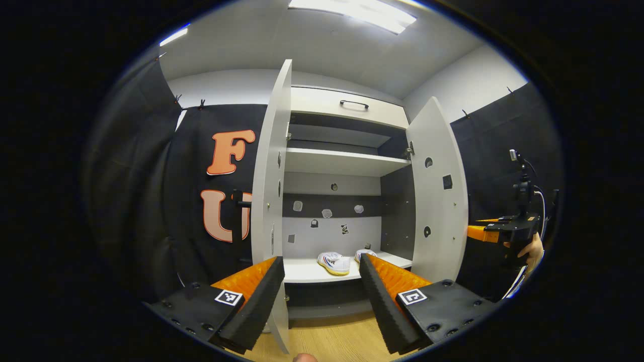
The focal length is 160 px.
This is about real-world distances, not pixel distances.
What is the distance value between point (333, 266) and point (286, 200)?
38.1cm

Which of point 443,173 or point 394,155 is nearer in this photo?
point 443,173

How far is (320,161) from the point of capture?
575 mm

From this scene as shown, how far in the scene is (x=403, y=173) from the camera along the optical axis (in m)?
0.60

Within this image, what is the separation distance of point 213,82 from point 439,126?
228.5 cm

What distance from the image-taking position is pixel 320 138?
2.240 feet

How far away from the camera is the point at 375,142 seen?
2.304 ft

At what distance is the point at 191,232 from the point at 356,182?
0.90m

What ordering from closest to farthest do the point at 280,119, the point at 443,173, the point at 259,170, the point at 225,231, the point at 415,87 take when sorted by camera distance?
the point at 259,170 → the point at 280,119 → the point at 443,173 → the point at 225,231 → the point at 415,87

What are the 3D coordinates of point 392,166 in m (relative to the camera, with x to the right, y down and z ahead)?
(0.288, -0.079, 0.610)

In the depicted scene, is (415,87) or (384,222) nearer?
(384,222)

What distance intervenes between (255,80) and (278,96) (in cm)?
185.9

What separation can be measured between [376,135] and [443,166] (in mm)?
336

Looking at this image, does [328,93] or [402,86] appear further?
[402,86]

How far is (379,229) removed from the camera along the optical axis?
2.536ft

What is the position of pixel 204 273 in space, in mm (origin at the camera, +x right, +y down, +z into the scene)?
(-641, 557, 560)

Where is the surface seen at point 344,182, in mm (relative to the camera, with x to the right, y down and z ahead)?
(111, -5, 766)

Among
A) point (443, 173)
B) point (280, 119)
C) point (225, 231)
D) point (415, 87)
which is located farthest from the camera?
point (415, 87)

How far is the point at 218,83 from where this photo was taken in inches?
49.96

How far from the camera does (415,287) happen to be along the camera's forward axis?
7.1 cm

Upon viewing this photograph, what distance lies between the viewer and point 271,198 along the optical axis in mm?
241

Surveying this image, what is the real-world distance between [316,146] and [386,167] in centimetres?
32.4

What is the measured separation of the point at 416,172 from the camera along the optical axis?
51.7cm
